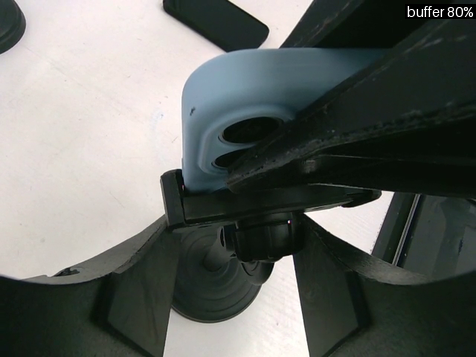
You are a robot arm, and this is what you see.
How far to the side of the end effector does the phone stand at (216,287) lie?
Left 2.2 centimetres
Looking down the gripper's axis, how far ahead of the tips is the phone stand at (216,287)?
2.1 centimetres
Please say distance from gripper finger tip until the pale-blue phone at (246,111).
8.9 centimetres
